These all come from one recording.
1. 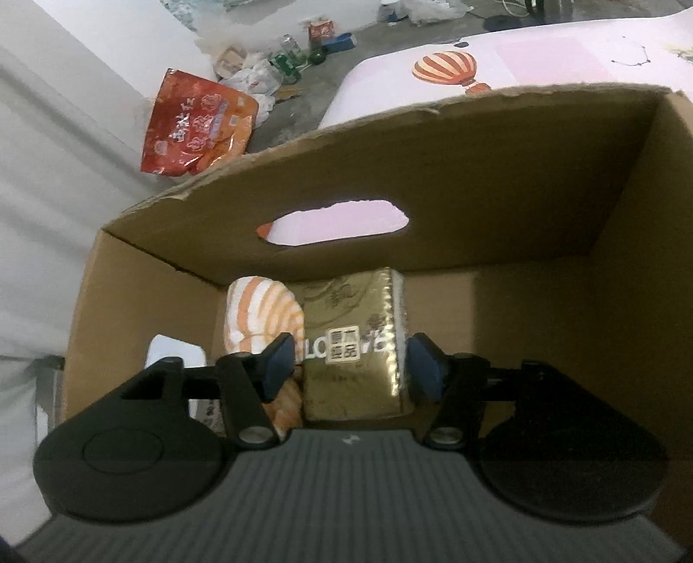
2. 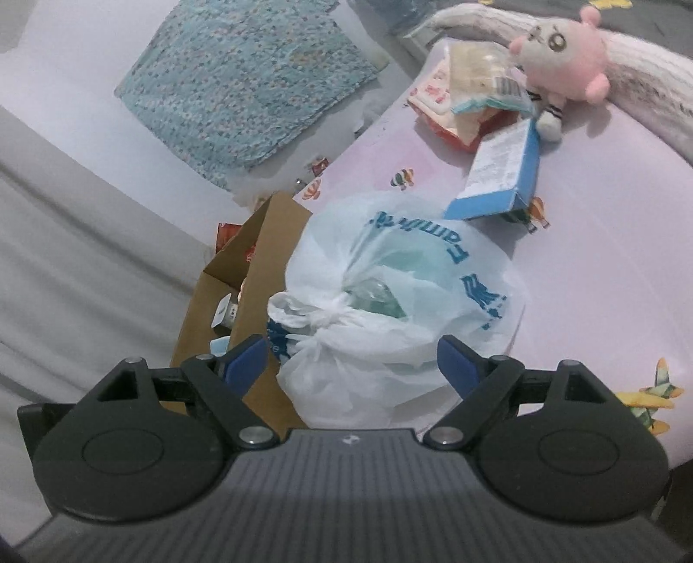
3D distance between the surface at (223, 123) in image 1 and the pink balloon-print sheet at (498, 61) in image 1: 107.6 centimetres
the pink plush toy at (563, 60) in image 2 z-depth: 19.0 centimetres
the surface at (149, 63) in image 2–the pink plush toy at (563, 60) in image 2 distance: 224.3 centimetres
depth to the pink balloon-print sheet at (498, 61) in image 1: 26.2 centimetres
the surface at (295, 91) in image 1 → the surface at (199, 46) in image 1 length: 59.9 centimetres
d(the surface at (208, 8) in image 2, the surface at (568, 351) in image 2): 214.6 centimetres
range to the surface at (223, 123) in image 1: 107.3 centimetres
